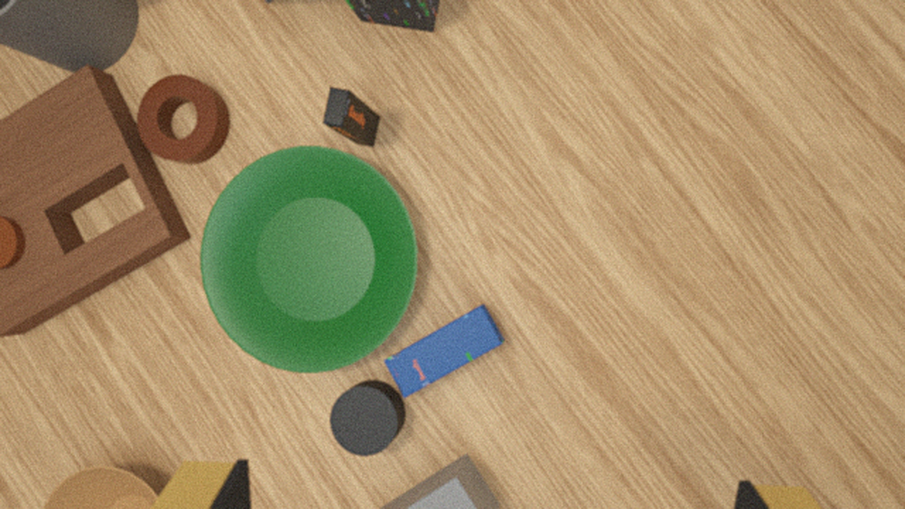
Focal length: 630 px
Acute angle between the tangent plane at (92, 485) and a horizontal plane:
45°
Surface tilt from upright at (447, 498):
90°
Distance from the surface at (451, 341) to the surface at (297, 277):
4.9 inches
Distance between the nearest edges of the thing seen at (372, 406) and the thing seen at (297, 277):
0.6 inches
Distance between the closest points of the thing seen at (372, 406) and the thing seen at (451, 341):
0.3 inches
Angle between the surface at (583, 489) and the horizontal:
0°
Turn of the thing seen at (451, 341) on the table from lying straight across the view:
30°
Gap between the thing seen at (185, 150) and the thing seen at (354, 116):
4.0 inches
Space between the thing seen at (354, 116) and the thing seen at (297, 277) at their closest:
0.4 inches
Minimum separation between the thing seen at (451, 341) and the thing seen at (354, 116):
5.4 inches
